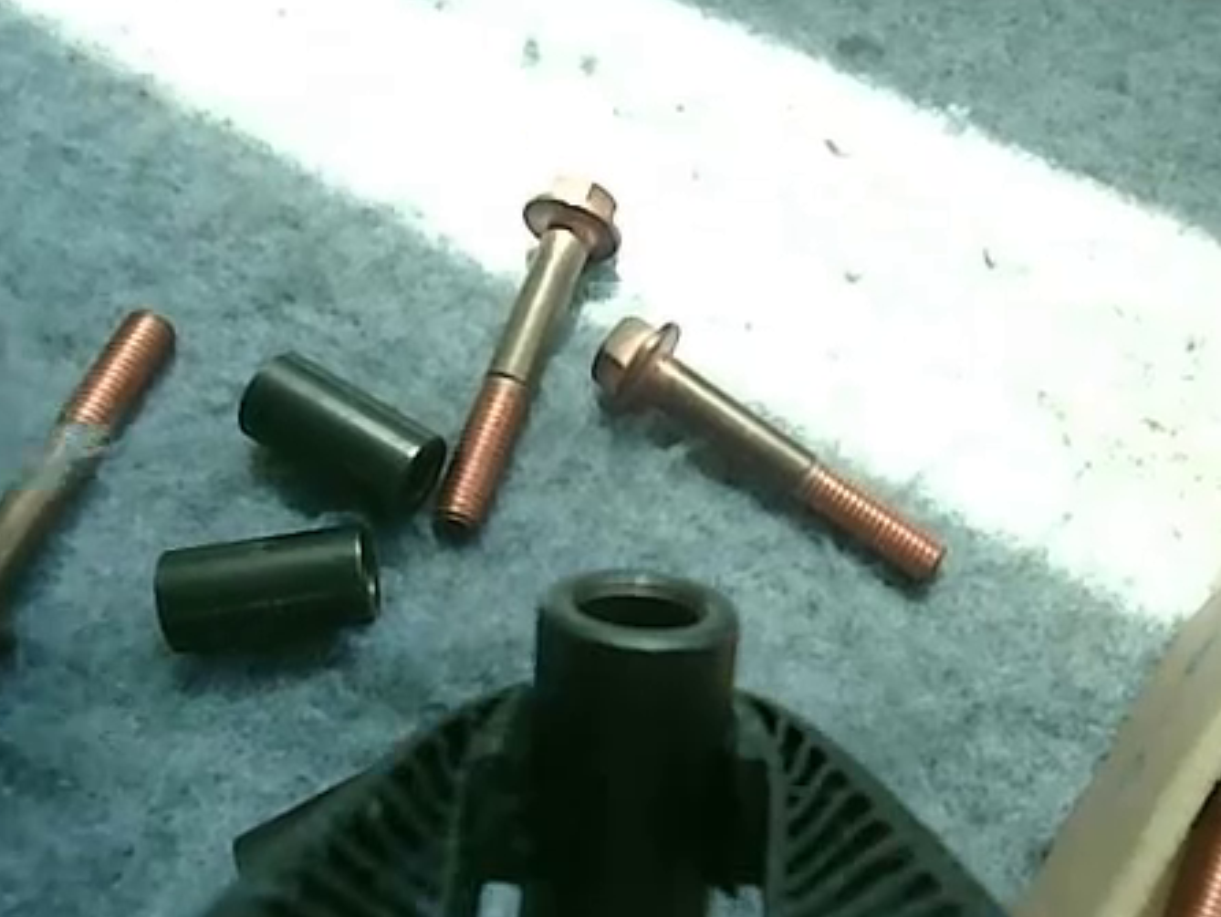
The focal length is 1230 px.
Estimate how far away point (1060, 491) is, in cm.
24.1
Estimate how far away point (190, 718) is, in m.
0.211
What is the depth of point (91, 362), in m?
0.233
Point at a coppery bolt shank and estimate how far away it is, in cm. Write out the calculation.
Pixel: (568, 217)
Edge pixels: (435, 508), (592, 185)
Size in the image = √((592 - 435)² + (508 - 185)²) = 359 px
Real size ≈ 7.1 cm
Depth = focal length · real size / size in the image = 1230 · 7.1 / 359 = 24.3 cm
